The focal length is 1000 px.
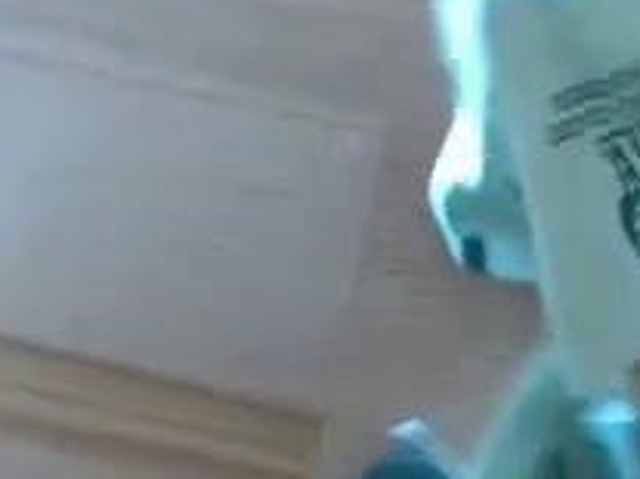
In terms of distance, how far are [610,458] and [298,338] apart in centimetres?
3.5

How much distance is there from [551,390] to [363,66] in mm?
38

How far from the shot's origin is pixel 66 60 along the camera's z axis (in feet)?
0.357

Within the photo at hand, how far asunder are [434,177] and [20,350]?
0.050 m

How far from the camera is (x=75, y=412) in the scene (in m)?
0.111

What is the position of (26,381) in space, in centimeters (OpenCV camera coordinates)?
(-3.1, 1.5, 11.2)

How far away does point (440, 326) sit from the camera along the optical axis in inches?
4.05

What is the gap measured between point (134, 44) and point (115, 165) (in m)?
0.012

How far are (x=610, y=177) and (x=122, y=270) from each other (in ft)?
0.172

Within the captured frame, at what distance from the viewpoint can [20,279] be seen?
111mm

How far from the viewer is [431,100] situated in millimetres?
102

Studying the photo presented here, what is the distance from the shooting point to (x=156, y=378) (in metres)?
0.109

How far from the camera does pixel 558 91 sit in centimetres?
8.2

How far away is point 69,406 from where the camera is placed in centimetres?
11.1

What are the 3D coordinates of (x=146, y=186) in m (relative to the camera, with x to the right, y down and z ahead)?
(-0.017, -0.005, 0.108)

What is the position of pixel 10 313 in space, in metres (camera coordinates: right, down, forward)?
(-0.032, 0.008, 0.112)

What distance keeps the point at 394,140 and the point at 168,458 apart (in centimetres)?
4.2

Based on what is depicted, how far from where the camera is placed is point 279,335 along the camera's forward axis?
0.106 m
